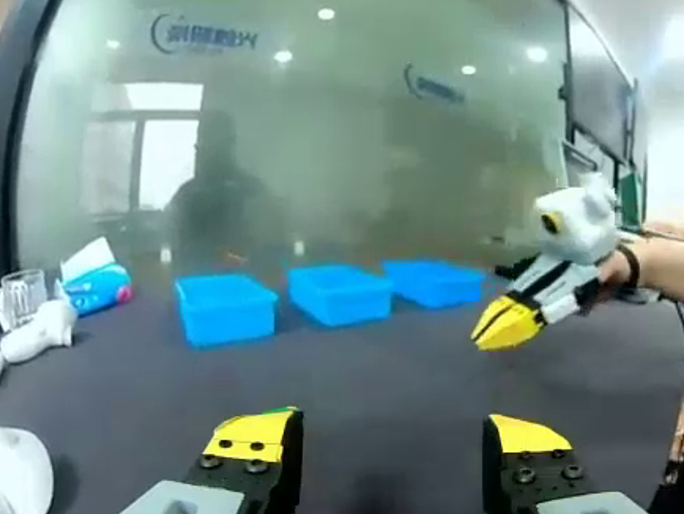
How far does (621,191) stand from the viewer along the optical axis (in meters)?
1.10

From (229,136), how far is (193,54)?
205 mm

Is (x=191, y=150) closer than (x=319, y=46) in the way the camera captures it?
Yes

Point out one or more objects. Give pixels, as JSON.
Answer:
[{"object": "tissue pack", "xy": [96, 286]}, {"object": "glass wall", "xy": [325, 100]}]

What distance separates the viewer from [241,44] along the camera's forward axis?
590mm

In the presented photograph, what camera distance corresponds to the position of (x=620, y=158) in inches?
33.06

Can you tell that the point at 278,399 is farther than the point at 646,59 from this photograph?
No

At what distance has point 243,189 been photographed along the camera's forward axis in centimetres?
65.8

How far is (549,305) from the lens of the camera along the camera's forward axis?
24.8 centimetres

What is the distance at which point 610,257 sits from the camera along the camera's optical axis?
242 mm

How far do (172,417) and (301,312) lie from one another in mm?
301

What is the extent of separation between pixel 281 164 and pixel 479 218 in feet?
2.15

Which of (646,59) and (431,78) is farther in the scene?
(646,59)

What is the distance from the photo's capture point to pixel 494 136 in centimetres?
98.4

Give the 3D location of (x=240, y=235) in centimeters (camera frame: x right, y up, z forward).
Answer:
(-21.1, 4.5, 66.9)

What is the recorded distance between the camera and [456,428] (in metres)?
0.22

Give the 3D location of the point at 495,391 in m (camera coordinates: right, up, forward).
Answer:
(0.140, -0.126, 0.270)

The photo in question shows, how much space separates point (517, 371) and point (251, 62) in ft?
2.39
